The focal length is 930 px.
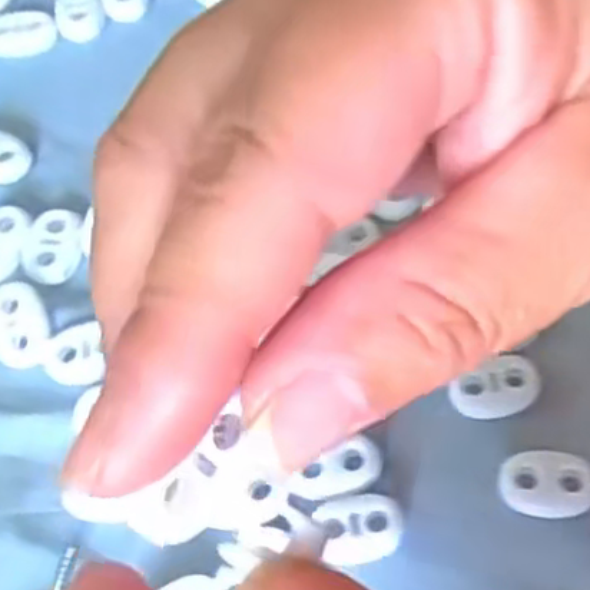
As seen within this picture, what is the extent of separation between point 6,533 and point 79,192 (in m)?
0.099

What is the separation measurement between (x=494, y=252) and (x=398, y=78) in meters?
0.026

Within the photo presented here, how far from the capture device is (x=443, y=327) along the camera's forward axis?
0.386ft

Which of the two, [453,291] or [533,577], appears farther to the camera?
[533,577]

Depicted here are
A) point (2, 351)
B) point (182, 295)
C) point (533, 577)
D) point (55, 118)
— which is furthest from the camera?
point (55, 118)

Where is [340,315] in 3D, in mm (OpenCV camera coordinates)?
(6, 3, 118)

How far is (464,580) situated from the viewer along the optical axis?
20.6 centimetres

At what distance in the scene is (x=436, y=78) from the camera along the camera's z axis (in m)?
0.110

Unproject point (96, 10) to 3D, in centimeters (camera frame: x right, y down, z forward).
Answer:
(-6.3, -9.1, 31.1)

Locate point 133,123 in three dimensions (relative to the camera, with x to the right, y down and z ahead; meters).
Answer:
(-0.020, -0.022, 0.123)

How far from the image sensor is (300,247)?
10.6 centimetres

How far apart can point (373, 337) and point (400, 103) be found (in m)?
0.029

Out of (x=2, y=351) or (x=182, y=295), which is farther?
(x=2, y=351)

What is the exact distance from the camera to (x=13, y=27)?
0.310 meters

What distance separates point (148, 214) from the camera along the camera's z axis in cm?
11.9

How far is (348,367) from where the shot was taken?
119 millimetres

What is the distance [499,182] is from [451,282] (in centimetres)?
1.4

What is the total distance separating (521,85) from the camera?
0.382 ft

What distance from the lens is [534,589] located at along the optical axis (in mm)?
203

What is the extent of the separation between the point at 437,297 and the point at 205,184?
3.2 cm

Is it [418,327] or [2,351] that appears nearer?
[418,327]

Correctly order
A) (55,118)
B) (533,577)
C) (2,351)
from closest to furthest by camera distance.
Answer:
1. (533,577)
2. (2,351)
3. (55,118)
